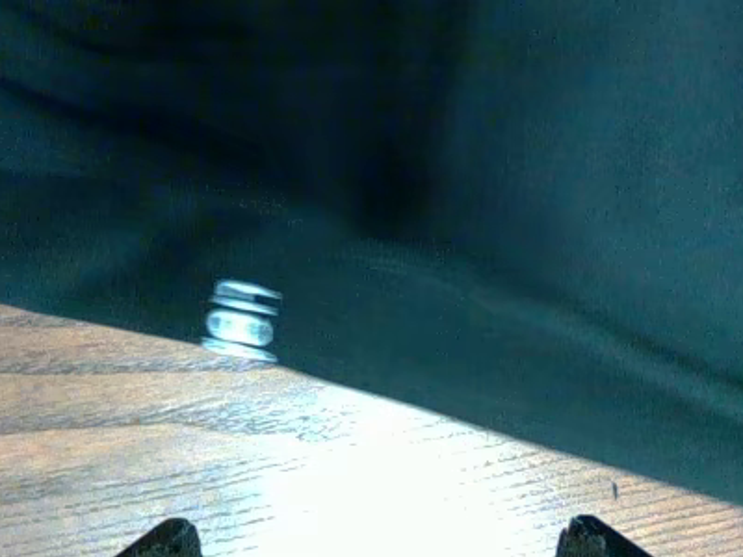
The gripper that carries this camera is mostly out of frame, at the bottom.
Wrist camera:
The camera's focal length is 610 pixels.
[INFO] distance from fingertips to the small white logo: 8.7cm
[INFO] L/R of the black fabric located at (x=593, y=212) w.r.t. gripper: right
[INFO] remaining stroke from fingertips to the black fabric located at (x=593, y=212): 9.9cm
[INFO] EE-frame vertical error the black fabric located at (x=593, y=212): 2.8cm up
